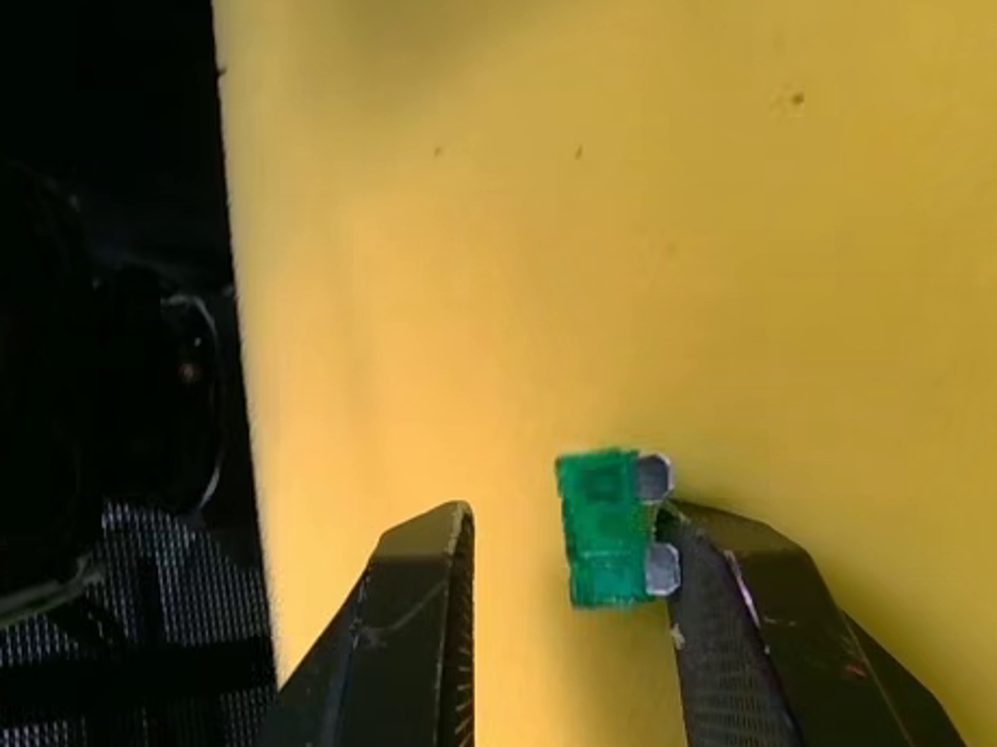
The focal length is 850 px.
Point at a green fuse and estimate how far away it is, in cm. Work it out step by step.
Position in the image: (614, 490)
Opposite edges: (611, 449), (630, 604)
Apparent size = √((630 - 611)² + (604 - 449)²) = 156 px
Physical size ≈ 1.7 cm
Distance from the camera = focal length × physical size / apparent size = 850 × 1.7 / 156 = 9.3 cm
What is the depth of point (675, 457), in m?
0.09
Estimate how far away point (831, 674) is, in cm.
6.5
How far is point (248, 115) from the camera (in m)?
0.18
